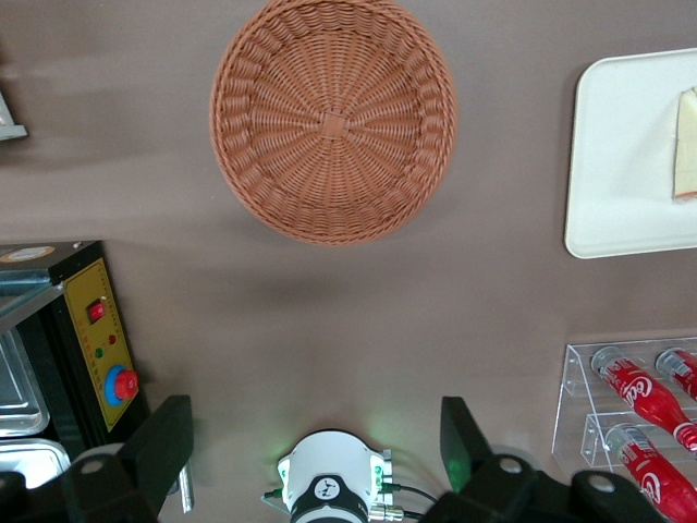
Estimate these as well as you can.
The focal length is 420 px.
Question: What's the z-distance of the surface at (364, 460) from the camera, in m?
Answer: Approximately 0.693 m

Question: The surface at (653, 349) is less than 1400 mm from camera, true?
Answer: Yes

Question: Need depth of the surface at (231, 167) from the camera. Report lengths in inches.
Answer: Approximately 20.4 in

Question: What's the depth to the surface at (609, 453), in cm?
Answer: Approximately 64.7 cm

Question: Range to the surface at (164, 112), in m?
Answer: Approximately 0.545 m

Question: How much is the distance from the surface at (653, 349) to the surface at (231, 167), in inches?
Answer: Approximately 27.8 in

